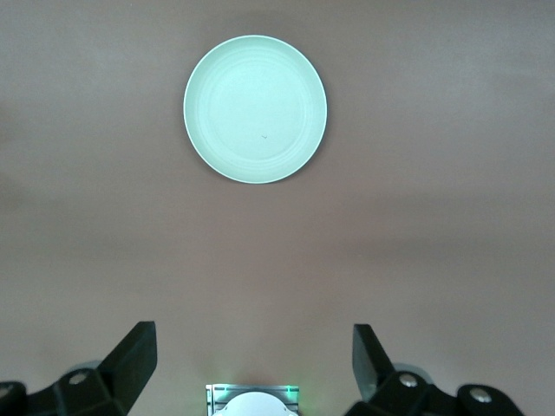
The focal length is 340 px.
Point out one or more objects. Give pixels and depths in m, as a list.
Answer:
- mint plate [256,108]: 0.548 m

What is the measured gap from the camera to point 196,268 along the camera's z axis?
2.037ft

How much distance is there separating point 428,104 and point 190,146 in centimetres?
40.1

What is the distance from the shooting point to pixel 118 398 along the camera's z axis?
4.54 inches

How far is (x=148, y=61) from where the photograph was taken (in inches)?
20.84

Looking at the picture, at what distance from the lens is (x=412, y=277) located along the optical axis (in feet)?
2.045

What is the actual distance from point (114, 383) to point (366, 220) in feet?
1.732

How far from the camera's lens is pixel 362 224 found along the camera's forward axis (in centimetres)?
59.8

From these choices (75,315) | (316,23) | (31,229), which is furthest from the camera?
(75,315)

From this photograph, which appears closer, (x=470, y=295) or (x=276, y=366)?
(x=470, y=295)

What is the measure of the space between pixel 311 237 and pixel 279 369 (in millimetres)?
289

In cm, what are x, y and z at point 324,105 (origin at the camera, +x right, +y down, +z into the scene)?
(7.1, -16.5, 53.2)

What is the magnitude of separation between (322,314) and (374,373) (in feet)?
1.808

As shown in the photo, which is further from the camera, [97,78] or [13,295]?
[13,295]

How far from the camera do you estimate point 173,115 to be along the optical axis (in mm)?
551

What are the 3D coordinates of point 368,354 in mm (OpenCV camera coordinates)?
(32, 53, 120)

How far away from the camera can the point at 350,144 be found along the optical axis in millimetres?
563

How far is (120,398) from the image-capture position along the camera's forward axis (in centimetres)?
11.6
